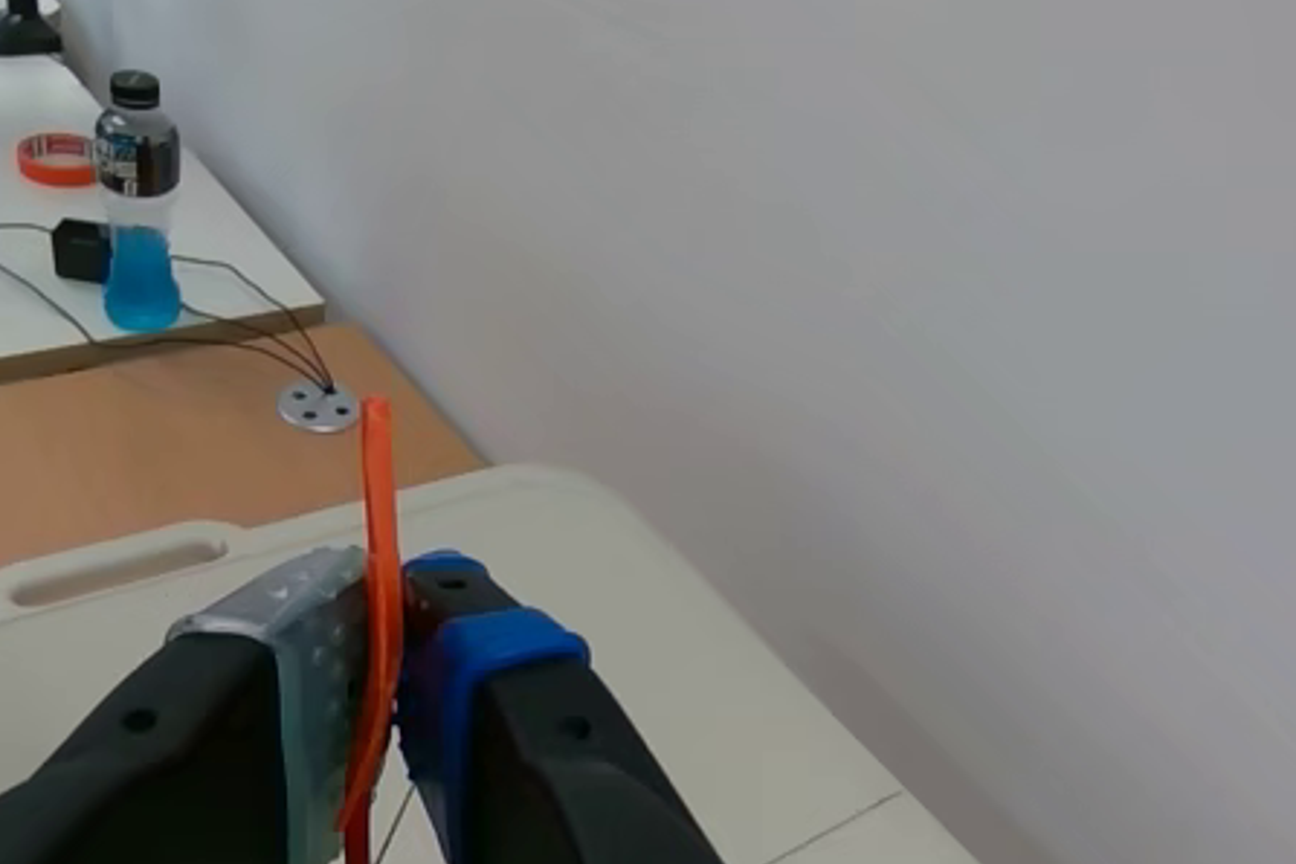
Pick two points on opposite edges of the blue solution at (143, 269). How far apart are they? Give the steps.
True size ≈ 8.9 cm
Edge pixels: (143, 227), (143, 329)
Size in the image = 329 - 227 = 102 px
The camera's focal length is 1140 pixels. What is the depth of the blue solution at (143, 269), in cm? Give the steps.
Distance = focal length * true size / size in the image = 1140 * 8.9 / 102 = 99.5 cm
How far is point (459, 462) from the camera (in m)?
0.99
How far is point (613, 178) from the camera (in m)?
0.78
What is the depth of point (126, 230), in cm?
99.1
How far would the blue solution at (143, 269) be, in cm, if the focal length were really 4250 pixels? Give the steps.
Distance = focal length * true size / size in the image = 4250 * 8.9 / 102 = 370.8 cm
